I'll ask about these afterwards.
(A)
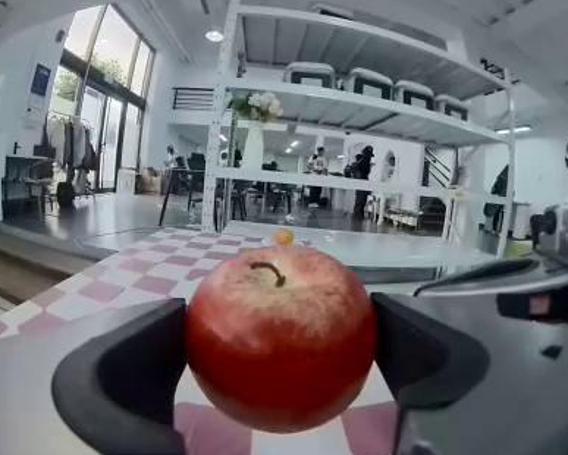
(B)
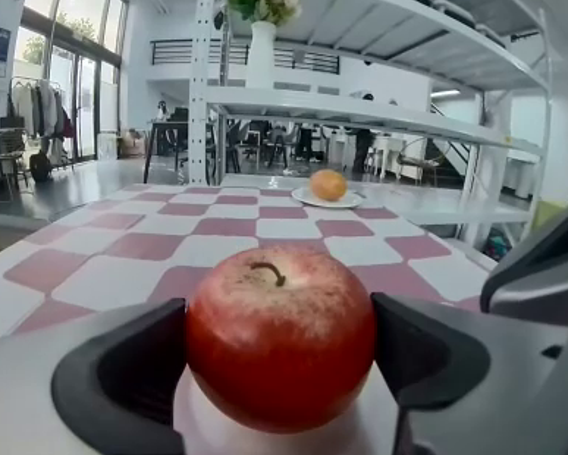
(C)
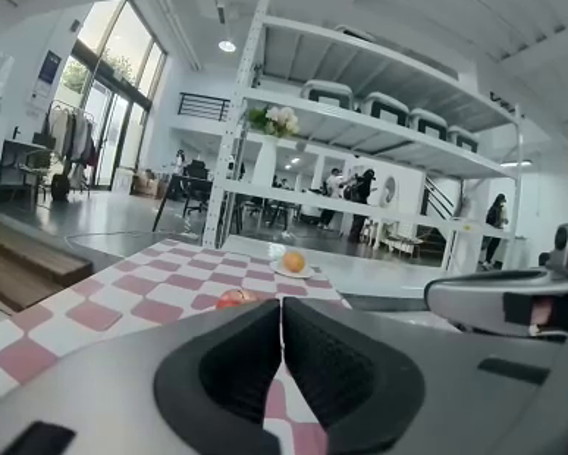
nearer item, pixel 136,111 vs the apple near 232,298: The apple near 232,298
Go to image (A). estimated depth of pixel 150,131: 4.9 m
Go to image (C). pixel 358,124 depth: 1.0 m
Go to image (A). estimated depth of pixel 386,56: 1.1 m
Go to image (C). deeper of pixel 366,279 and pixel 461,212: Pixel 461,212
